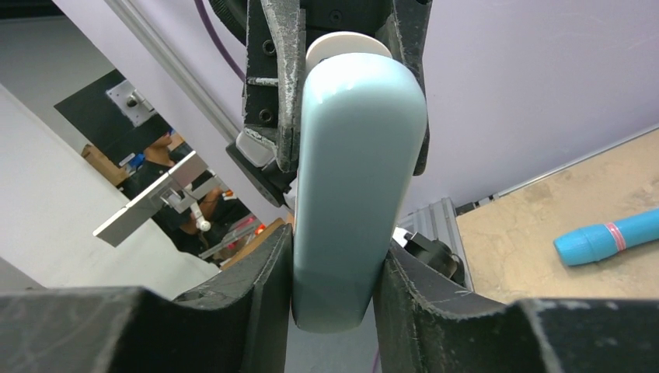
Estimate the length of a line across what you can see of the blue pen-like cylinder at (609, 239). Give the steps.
True span ≈ 3.8 cm
Opposite edges: (605, 223), (613, 254)
Span in pixels = √((613 − 605)² + (254 − 223)²) = 32 px
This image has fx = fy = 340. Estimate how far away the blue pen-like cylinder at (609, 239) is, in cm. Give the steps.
Distance from the camera = focal length × true span / span in pixels = 340 × 3.8 / 32 = 40.4 cm
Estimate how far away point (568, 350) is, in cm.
3.0
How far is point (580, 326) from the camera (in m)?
0.031
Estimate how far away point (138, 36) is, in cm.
61.3
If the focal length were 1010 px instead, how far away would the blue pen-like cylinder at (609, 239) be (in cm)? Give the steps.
Distance from the camera = focal length × true span / span in pixels = 1010 × 3.8 / 32 = 119.9 cm
